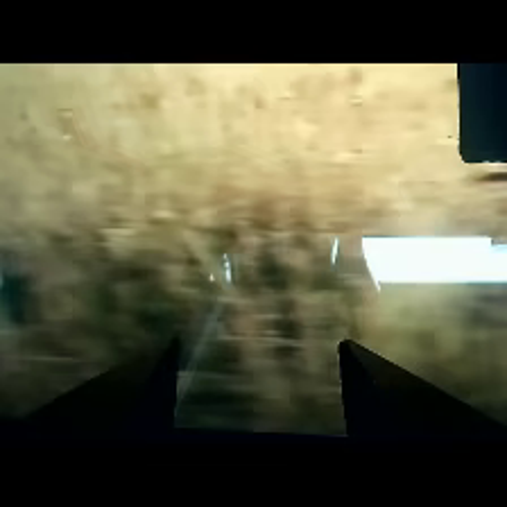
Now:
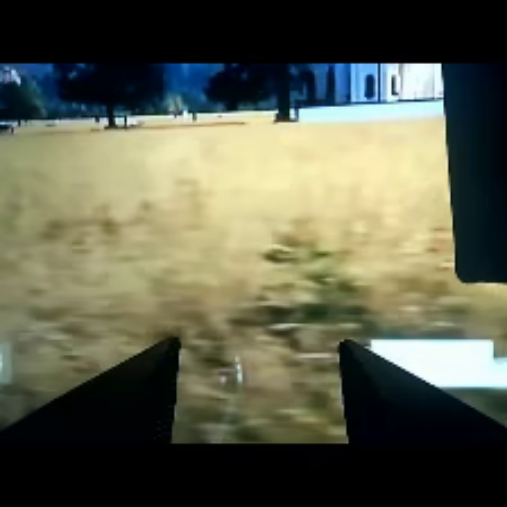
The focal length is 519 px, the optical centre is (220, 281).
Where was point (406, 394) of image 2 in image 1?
on the gripper
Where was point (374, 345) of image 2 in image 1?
[369, 238]
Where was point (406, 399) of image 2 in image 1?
on the gripper
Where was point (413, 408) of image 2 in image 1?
on the gripper
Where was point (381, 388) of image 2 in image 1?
on the gripper
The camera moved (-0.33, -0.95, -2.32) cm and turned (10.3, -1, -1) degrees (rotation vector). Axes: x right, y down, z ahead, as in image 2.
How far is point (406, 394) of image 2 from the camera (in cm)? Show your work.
Match in image 1: it moves with the camera, so can't triangulate
Depth ≈ 12.8 cm
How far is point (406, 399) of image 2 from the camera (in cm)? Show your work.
Match in image 1: it moves with the camera, so can't triangulate
Depth ≈ 12.7 cm
